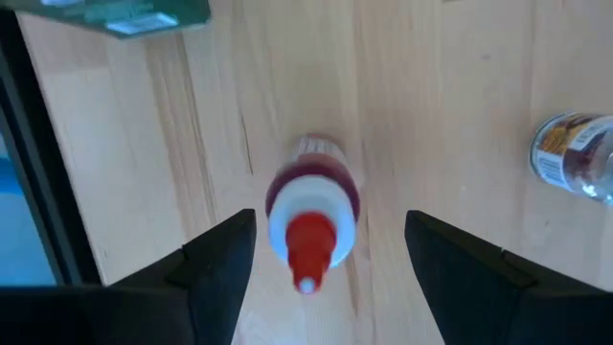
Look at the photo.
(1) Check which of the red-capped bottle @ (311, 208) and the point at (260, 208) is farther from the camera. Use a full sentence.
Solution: From the camera's viewpoint, the farther of the red-capped bottle @ (311, 208) and the point at (260, 208) is the point at (260, 208).
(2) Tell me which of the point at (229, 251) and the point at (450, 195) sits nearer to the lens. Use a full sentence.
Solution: Of the point at (450, 195) and the point at (229, 251), the one nearer the lens is the point at (229, 251).
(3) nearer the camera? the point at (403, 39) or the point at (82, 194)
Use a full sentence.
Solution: Between the point at (403, 39) and the point at (82, 194), the one closer to the camera is the point at (403, 39).
